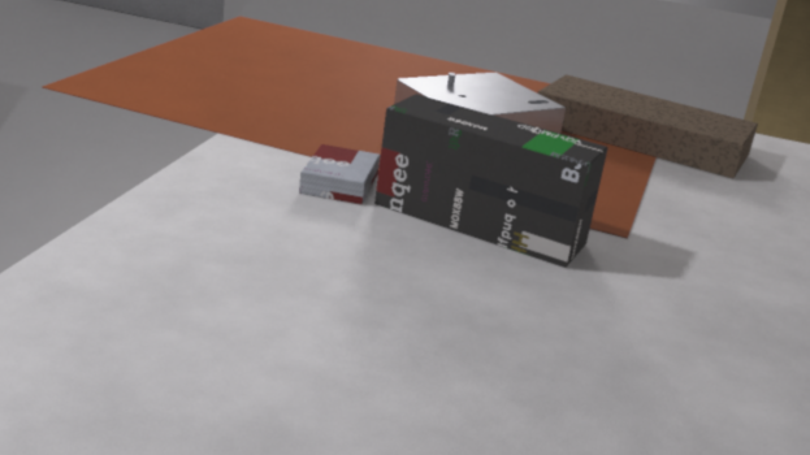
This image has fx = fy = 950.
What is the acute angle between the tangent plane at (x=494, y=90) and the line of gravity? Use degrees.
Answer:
roughly 90°
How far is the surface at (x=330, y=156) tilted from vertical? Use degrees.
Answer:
roughly 90°
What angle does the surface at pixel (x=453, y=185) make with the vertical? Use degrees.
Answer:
roughly 0°
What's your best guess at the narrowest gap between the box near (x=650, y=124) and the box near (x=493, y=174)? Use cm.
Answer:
roughly 21.1 centimetres
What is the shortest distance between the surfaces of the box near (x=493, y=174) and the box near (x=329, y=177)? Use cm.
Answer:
roughly 0.8 centimetres
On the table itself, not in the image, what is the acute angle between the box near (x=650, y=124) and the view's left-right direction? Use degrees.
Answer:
roughly 28°
